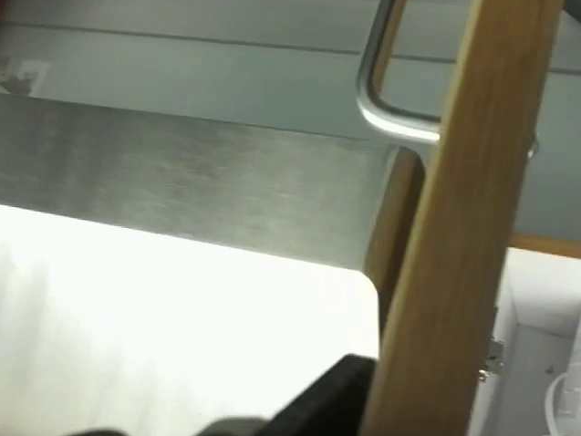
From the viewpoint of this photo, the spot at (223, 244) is 14.6 inches away.
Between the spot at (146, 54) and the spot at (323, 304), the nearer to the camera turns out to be the spot at (323, 304).
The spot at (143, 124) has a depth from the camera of 16.2 inches.
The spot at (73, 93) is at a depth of 46.3 inches.
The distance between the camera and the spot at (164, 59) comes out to 45.0 inches.
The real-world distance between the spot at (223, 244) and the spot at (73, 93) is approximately 35.1 inches.
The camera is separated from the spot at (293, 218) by 14.3 inches.
